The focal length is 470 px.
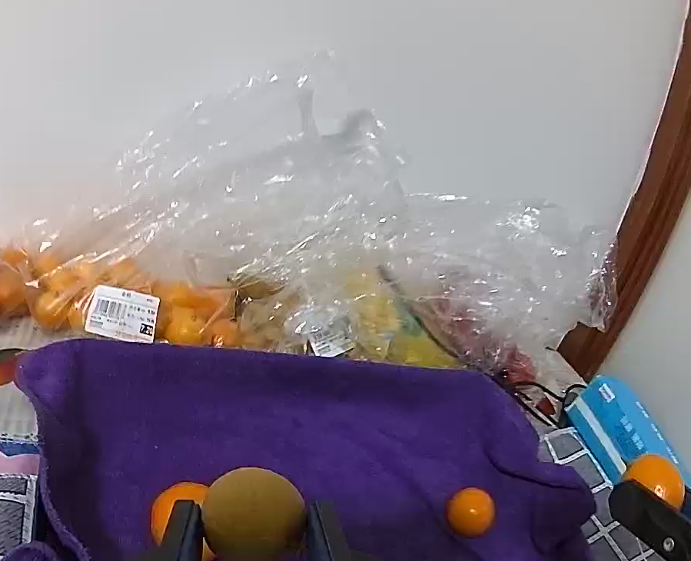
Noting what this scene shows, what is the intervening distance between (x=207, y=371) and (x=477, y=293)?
0.234 m

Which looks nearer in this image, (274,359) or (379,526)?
(379,526)

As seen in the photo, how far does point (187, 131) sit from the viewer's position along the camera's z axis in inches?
12.25

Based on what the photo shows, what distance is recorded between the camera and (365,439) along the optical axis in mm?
318

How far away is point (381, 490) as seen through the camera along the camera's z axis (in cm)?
28.2

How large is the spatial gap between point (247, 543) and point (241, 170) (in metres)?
0.303

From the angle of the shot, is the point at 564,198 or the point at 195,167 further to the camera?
the point at 564,198

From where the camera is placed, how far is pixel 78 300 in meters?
0.315

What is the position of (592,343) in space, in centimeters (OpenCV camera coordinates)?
(39.4, 7.5, 67.4)

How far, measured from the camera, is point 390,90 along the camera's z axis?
0.422 metres

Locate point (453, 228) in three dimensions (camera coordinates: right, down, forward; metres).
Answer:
(0.088, -0.044, 0.377)

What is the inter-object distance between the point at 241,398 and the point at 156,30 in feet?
0.970

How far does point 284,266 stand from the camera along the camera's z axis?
38.6 centimetres

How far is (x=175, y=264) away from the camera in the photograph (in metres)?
0.345

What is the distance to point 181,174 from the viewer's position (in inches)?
12.94

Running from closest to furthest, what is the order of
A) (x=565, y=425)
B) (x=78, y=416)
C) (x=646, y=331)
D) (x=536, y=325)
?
(x=78, y=416) → (x=565, y=425) → (x=536, y=325) → (x=646, y=331)

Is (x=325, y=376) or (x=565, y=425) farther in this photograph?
(x=565, y=425)

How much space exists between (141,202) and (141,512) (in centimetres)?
21.8

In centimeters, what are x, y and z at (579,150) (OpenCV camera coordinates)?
(30.0, -17.9, 53.7)

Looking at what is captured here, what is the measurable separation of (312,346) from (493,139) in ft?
1.014

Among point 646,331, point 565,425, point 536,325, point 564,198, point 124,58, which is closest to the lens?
point 124,58

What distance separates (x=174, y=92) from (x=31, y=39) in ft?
0.426

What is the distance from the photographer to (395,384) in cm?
35.6
